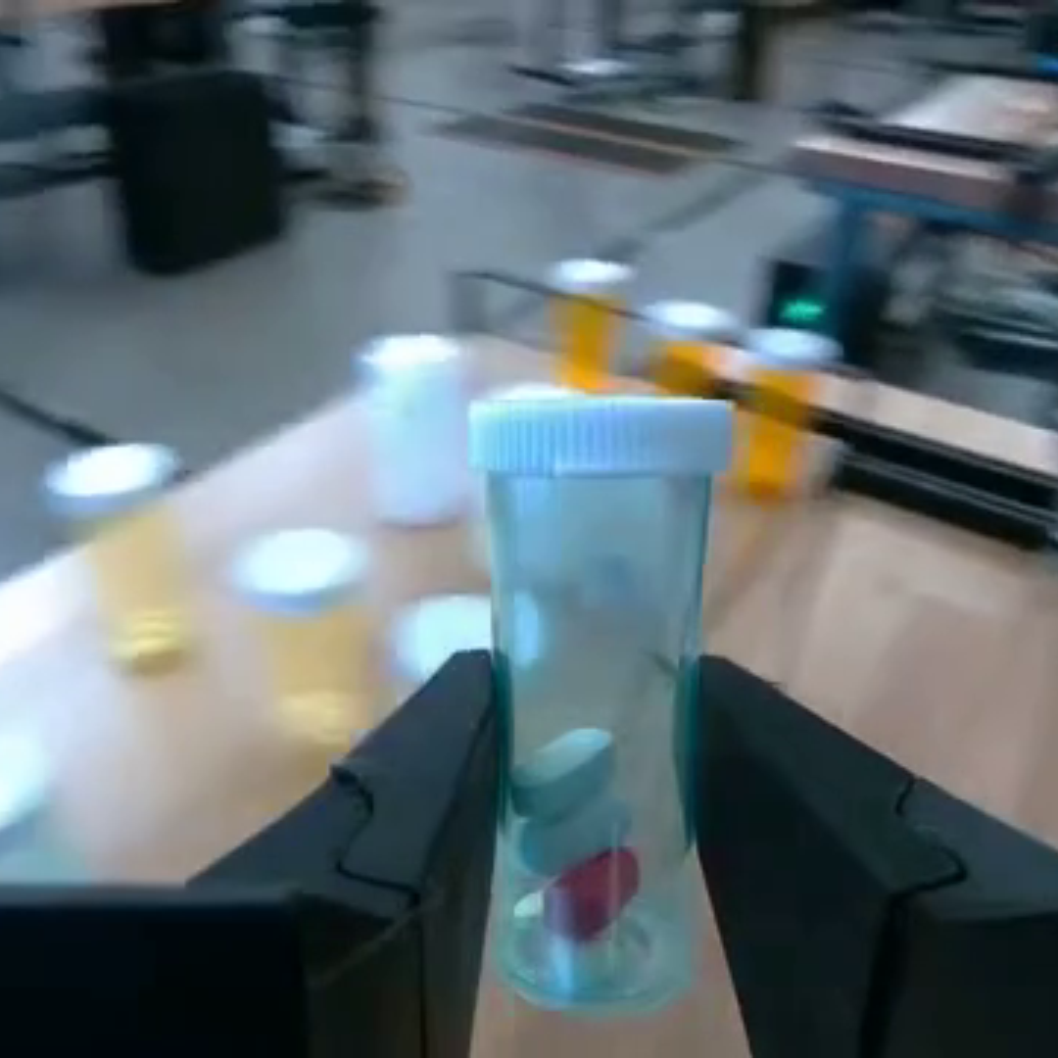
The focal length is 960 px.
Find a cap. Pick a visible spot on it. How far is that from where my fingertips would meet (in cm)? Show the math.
Where the fingertips would meet: pixel (608, 703), depth ≈ 11.0 cm
Cap: pixel (595, 436), depth ≈ 8.9 cm
Ahead = object depth − fingertip depth = 8.9 − 11.0 = -2.1 cm
Right of the fingertips ≈ -0.3 cm
Down from the fingertips ≈ -2.8 cm
Distance = √(ahead² + right² + down²) = √((-2.1)² + (-0.3)² + (-2.8)²) = 3.5 cm
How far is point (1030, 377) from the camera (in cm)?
230.7
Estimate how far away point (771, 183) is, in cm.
427.6
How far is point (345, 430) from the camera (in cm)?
40.4
